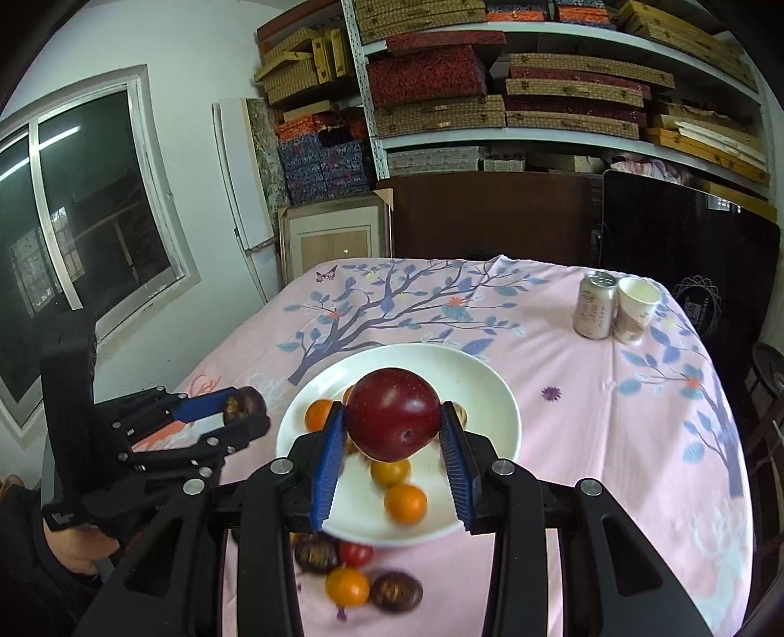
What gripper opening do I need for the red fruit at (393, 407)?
3.8cm
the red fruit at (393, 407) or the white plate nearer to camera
the red fruit
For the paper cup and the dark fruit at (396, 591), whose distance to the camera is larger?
the paper cup
